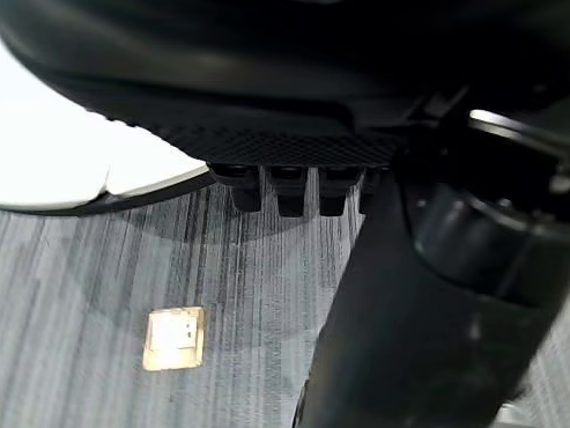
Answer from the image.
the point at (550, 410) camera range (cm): 49
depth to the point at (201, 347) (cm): 69
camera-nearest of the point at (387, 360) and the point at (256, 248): point at (387, 360)
